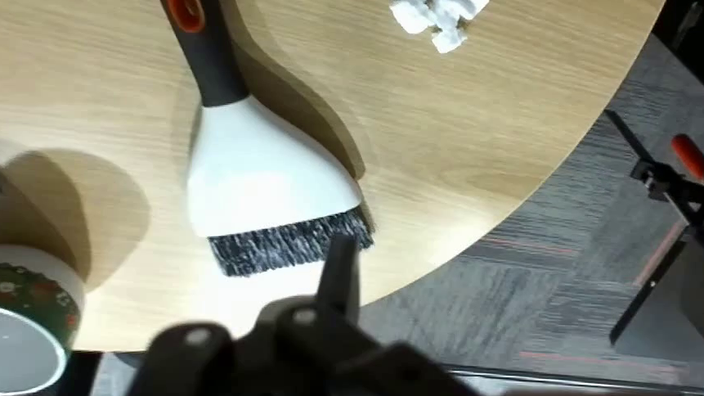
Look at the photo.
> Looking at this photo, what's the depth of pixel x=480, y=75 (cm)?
around 47 centimetres
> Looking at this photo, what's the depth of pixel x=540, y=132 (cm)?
around 50 centimetres
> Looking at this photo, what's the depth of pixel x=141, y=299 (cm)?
around 62 centimetres
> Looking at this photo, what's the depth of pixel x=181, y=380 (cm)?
around 10 centimetres
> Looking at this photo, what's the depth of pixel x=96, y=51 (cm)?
around 45 centimetres
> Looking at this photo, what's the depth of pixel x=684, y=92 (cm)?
around 136 centimetres
